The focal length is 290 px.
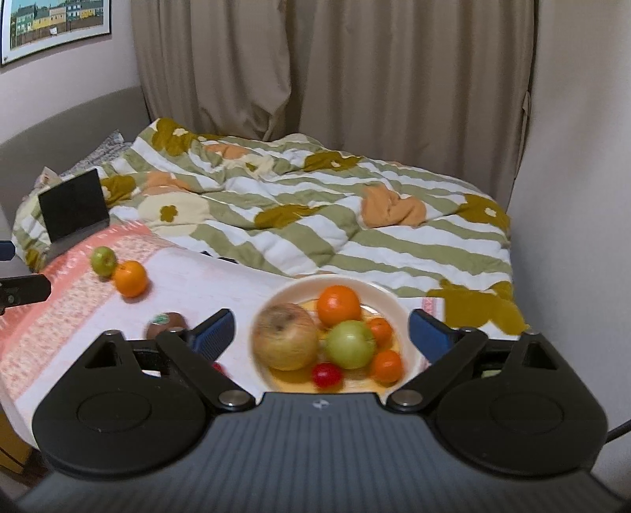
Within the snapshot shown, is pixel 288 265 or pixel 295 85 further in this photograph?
pixel 295 85

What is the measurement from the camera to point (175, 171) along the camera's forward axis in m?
1.064

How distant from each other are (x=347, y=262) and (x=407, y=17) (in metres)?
1.068

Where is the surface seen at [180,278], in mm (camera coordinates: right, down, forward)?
(-219, 53, 424)

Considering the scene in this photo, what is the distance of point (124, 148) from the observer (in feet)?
4.264

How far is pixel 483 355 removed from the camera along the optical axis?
0.077 meters

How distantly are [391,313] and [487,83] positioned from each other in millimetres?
1208

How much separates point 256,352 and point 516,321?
46.5cm

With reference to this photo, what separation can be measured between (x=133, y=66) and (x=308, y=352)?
2.006 meters

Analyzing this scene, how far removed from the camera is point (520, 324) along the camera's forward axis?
17.45 inches

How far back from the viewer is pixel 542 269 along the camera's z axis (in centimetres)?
75.0

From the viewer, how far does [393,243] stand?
82.4 centimetres

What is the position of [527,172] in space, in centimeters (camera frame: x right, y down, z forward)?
(83.8, -29.4, 94.6)

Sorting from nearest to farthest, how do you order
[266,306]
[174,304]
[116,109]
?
[266,306]
[174,304]
[116,109]

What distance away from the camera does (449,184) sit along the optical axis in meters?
1.120

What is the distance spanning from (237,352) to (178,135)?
45.57 inches

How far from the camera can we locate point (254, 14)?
1.035m

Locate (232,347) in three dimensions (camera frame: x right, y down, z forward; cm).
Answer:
(-10.7, 12.5, 33.7)

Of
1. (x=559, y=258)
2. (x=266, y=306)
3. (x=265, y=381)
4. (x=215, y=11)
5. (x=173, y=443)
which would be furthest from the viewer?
(x=215, y=11)

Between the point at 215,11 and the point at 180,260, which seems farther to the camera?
the point at 215,11

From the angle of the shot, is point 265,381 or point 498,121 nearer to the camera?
point 265,381

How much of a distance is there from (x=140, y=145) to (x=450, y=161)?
1.485 meters

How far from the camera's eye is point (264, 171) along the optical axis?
114.6 cm
